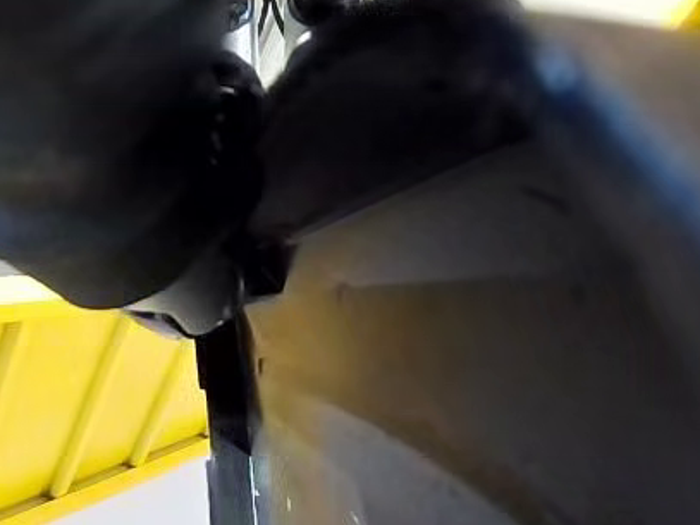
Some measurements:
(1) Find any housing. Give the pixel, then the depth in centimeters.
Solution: (564, 364), 5.2 cm
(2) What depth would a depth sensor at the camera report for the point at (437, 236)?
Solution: 5.8 cm.
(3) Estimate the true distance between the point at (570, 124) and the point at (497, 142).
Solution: 0.6 cm.
